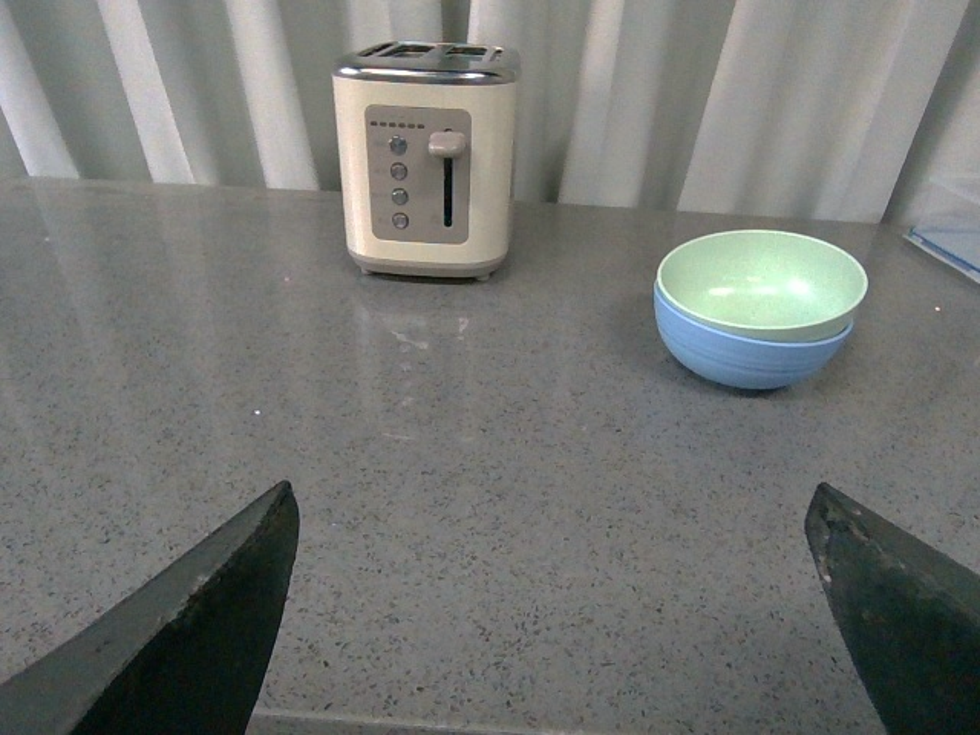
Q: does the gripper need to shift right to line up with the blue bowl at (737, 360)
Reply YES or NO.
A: YES
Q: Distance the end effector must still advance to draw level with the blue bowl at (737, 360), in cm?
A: 26.3 cm
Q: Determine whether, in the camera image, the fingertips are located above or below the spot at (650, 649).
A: above
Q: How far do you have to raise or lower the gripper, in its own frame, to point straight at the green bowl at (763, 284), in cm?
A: down by 10.5 cm
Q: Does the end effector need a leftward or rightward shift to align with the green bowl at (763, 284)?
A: right
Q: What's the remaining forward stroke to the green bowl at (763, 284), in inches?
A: 14.5 in
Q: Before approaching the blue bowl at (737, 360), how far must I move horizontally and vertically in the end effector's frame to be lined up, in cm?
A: right by 14.9 cm / down by 11.6 cm
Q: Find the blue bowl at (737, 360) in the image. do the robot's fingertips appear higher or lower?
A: lower
